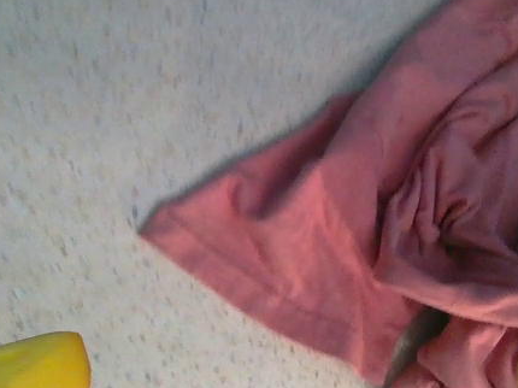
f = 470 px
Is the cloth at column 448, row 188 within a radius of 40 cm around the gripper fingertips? yes
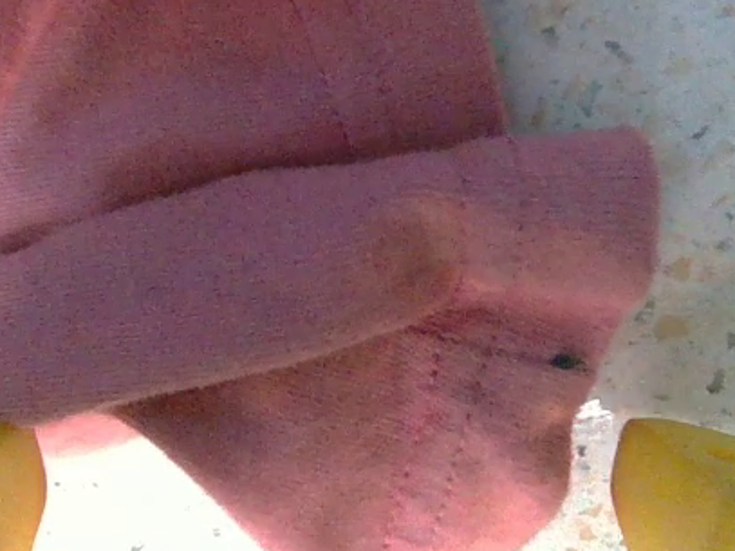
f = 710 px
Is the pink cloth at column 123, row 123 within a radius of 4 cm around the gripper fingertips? no
